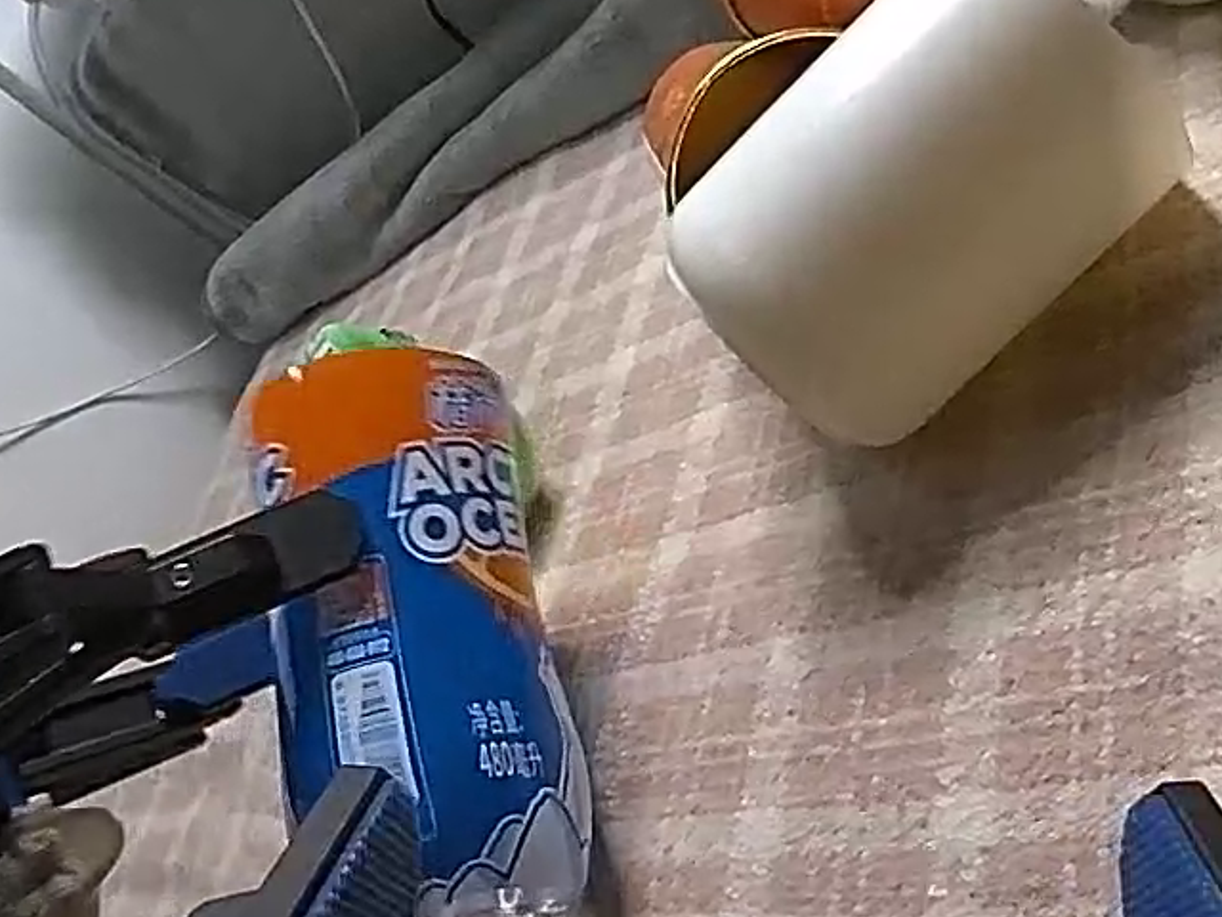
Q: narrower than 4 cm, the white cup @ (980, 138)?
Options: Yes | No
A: No
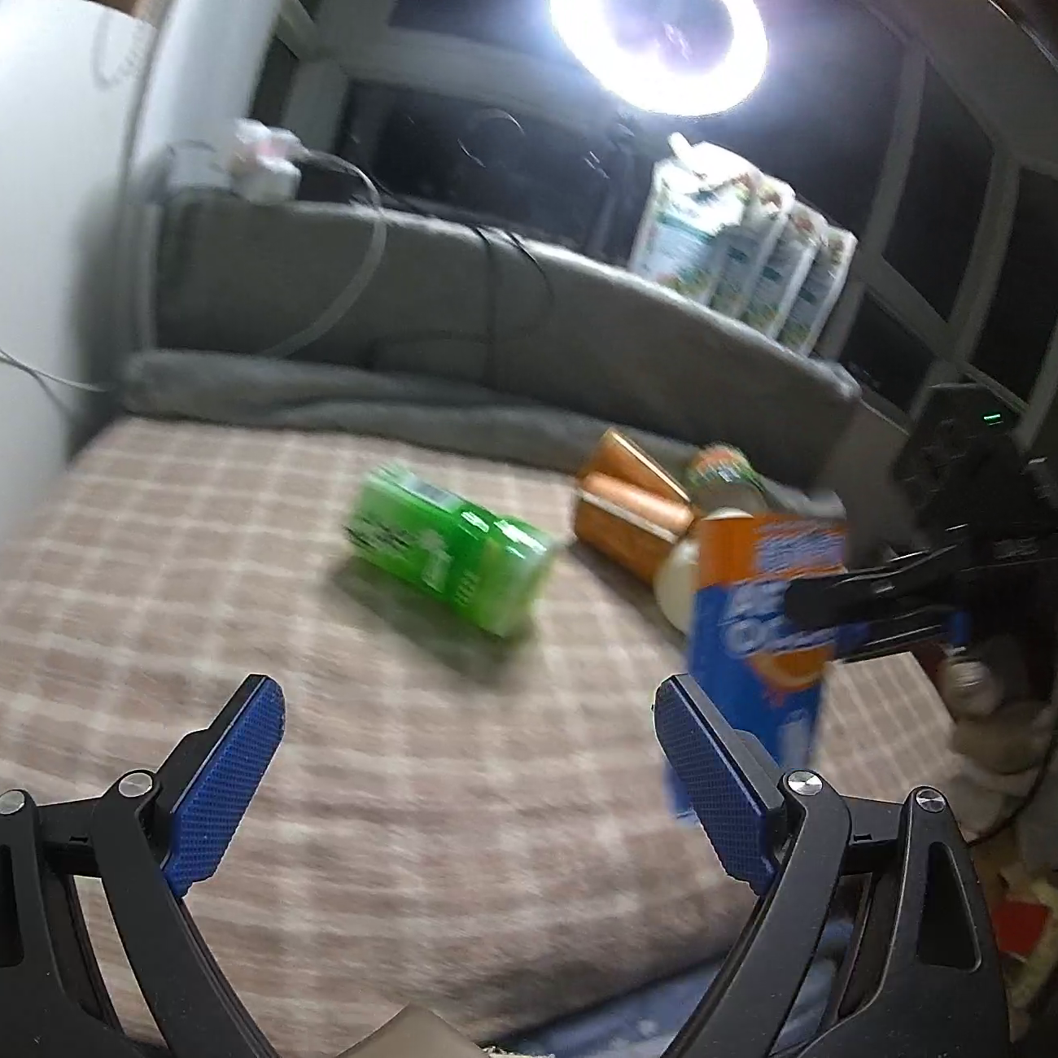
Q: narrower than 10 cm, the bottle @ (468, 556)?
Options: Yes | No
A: Yes
